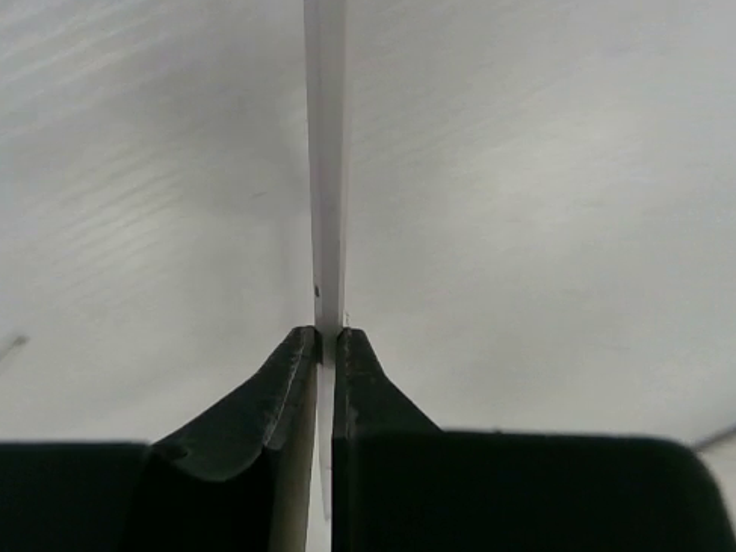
(1) Which is further off, pixel x=216, y=468 or the thin pale stick @ x=327, y=83?
Solution: The thin pale stick @ x=327, y=83.
(2) Which is further off, pixel x=455, y=528 or pixel x=265, y=168?
Solution: Pixel x=265, y=168.
(3) Which is further off, pixel x=253, y=188 or pixel x=26, y=136?
Solution: Pixel x=253, y=188.
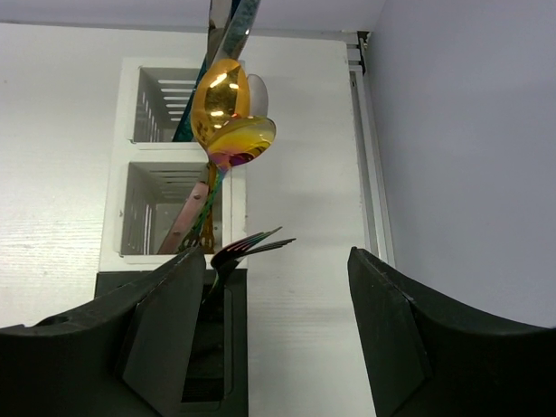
(4) Which is further off, the dark fork @ x=225, y=257 or pixel x=278, y=191?
Solution: Pixel x=278, y=191.
